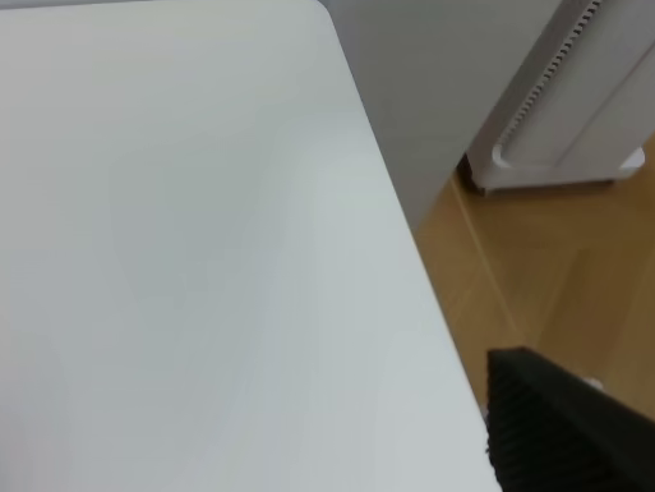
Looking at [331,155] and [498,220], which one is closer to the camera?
[331,155]

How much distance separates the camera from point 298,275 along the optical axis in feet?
1.71

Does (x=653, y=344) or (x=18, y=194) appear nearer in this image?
(x=18, y=194)

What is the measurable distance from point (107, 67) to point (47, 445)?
27.2 centimetres

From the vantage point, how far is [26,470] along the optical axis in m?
0.45

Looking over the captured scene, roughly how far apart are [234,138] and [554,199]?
1.14 meters

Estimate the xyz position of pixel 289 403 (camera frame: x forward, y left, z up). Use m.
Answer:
(0.484, 0.024, -0.098)

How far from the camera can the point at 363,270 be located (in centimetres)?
52.8

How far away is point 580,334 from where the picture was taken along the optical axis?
4.772 feet

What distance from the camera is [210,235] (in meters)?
0.53

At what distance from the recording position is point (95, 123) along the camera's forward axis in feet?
1.80

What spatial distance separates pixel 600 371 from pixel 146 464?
3.779ft

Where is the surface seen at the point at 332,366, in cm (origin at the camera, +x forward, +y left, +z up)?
(49.7, -0.3, -7.7)

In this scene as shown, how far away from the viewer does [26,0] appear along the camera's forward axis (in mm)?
595

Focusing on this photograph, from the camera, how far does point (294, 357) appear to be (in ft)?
1.63

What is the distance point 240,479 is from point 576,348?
1109 mm

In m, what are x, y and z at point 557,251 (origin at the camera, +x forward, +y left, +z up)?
(1.518, -0.453, -0.010)

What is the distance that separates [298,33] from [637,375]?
1.10 metres

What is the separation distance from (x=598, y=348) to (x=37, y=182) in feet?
3.88

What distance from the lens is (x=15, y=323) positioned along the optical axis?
484mm
